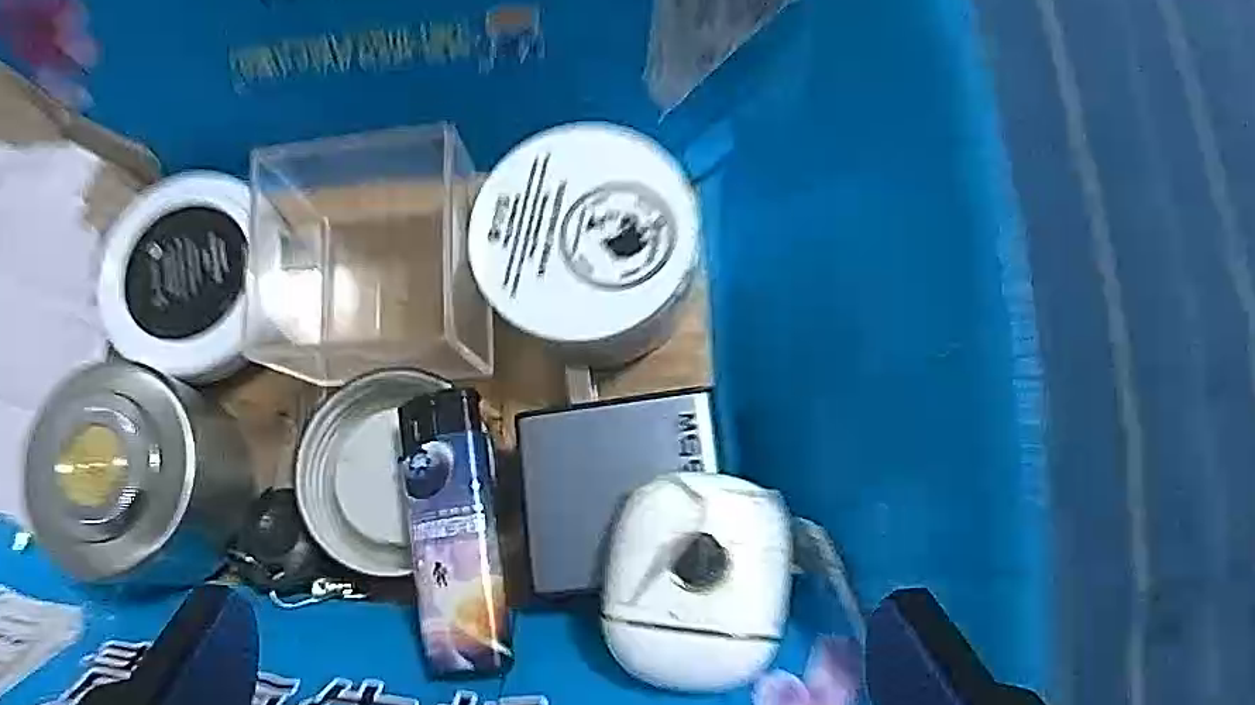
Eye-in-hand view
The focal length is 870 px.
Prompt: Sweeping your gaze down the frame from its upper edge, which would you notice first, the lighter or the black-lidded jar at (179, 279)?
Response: the black-lidded jar

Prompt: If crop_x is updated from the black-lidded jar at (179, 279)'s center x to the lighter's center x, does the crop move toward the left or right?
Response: right

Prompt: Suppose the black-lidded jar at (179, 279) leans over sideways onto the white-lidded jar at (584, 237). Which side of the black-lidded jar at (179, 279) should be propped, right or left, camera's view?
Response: right

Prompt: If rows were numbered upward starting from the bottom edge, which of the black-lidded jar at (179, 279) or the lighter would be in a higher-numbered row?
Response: the black-lidded jar

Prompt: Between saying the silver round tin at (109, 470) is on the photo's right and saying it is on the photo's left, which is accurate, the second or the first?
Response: the second

